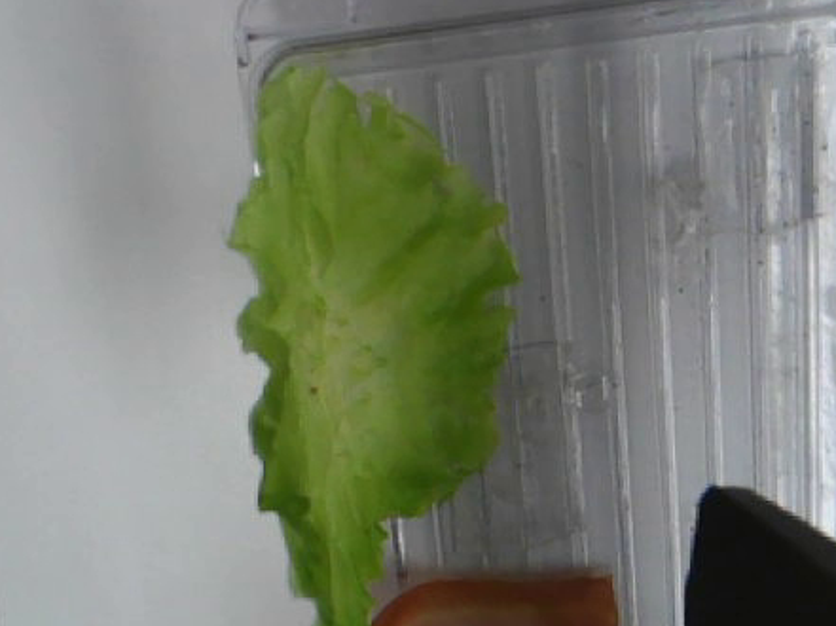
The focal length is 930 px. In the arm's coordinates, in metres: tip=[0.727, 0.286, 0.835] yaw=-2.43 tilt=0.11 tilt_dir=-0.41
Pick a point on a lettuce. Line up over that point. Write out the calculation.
Lettuce: pixel (376, 251)
Spot straight below the gripper: (348, 369)
Offset right in the picture: about 0.005 m
Offset up in the picture: about 0.024 m
Picture right, in the arm's axes = (cos(yaw), sin(yaw)) = (cos(-2.43), sin(-2.43)) = (-0.757, -0.653)
Picture up, in the arm's axes = (-sin(yaw), cos(yaw)) = (0.653, -0.757)
Move = offset right * picture right + offset up * picture up = 0.005 * (-0.757, -0.653) + 0.024 * (0.653, -0.757) = (0.012, -0.021) m
New position = tip + move = (0.727, 0.286) + (0.012, -0.021) = (0.739, 0.265) m
Length of the move = sqrt(0.012^2 + (-0.021)^2) = 0.024 m
Lined up to begin with (within 0.02 m)? 0.024 >= 0.02, so no
